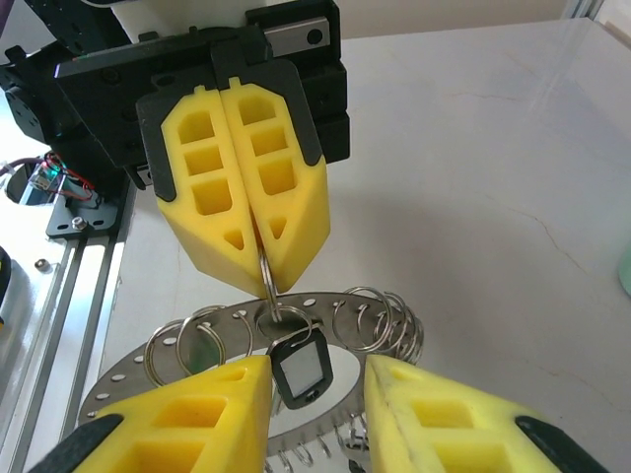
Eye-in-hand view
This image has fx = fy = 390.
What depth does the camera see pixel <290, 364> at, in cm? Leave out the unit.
11.5
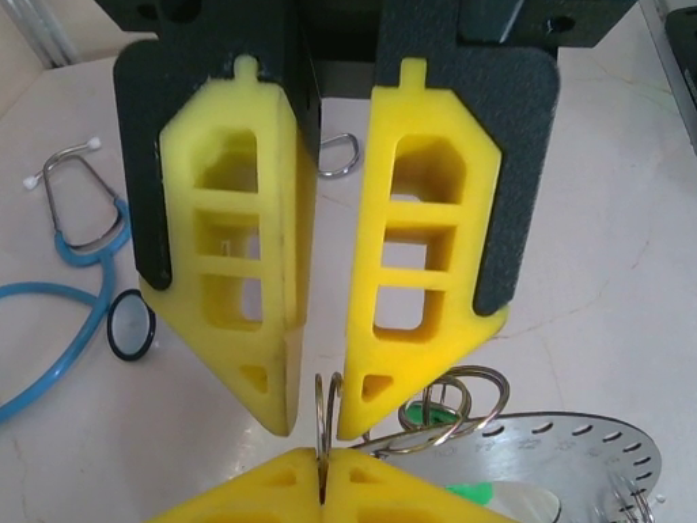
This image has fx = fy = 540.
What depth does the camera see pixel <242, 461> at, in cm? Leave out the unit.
26.7
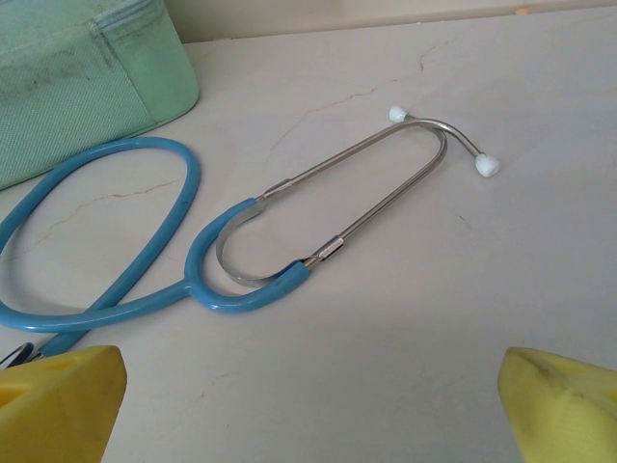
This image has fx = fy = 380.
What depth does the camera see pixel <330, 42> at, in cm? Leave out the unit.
35.6
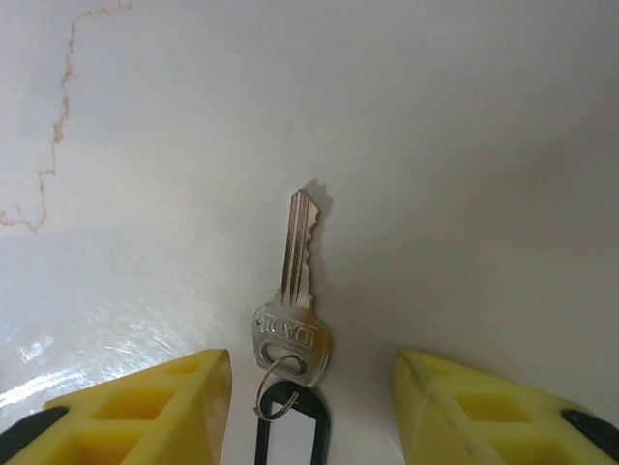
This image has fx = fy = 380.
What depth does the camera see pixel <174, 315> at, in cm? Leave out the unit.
12.5
